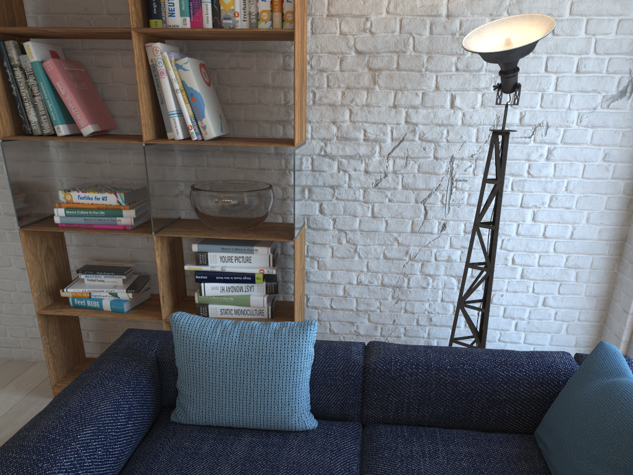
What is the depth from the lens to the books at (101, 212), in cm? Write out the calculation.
Edge pixels: (54, 214), (148, 207)
True size across the line of sight ~ 46.0 cm
Size in the image = sqrt((148 - 54)**2 + (214 - 207)**2) = 94 px
Focal length ~ 540 px
Distance = focal length * true size / size in the image = 540 * 46.0 / 94 = 264.3 cm
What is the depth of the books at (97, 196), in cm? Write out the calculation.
Edge pixels: (58, 192), (147, 196)
True size across the line of sight ~ 43.3 cm
Size in the image = sqrt((147 - 58)**2 + (196 - 192)**2) = 89 px
Distance = focal length * true size / size in the image = 540 * 43.3 / 89 = 262.7 cm
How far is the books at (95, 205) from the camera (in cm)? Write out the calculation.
Edge pixels: (55, 206), (147, 200)
True size across the line of sight ~ 45.5 cm
Size in the image = sqrt((147 - 55)**2 + (206 - 200)**2) = 92 px
Distance = focal length * true size / size in the image = 540 * 45.5 / 92 = 267.1 cm
